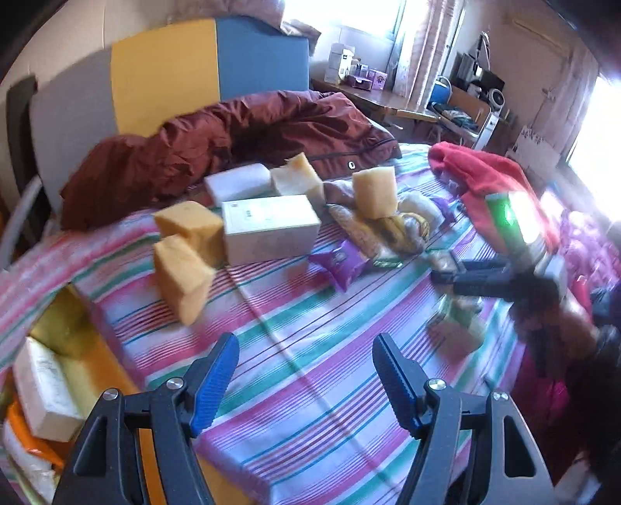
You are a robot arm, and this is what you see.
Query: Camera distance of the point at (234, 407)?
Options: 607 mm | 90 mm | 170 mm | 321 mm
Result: 170 mm
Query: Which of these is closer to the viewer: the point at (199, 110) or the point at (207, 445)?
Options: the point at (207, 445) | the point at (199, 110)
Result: the point at (207, 445)
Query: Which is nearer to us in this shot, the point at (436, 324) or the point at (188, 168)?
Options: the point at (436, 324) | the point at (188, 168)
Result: the point at (436, 324)
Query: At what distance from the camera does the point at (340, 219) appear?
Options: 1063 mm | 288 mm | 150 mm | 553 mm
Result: 288 mm
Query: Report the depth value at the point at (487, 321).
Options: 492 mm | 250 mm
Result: 250 mm
